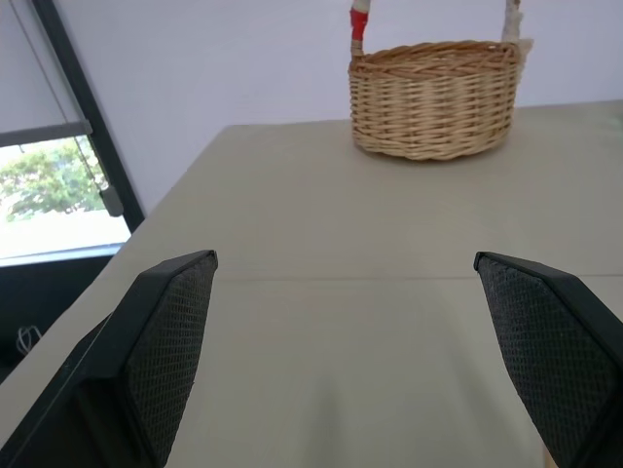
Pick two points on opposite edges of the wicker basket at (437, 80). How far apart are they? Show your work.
Real span ≈ 19.0 cm
Opposite edges: (348, 80), (519, 80)
Span in the image = 519 − 348 = 171 px
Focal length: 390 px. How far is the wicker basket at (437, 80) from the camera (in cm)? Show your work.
Distance = focal length × real span ÷ span in the image = 390 × 19.0 ÷ 171 = 43.3 cm
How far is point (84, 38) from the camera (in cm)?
81.3
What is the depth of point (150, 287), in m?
0.073
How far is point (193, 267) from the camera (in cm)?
8.7
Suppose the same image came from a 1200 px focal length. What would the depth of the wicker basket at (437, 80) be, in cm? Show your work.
Distance = focal length × real span ÷ span in the image = 1200 × 19.0 ÷ 171 = 133.3 cm
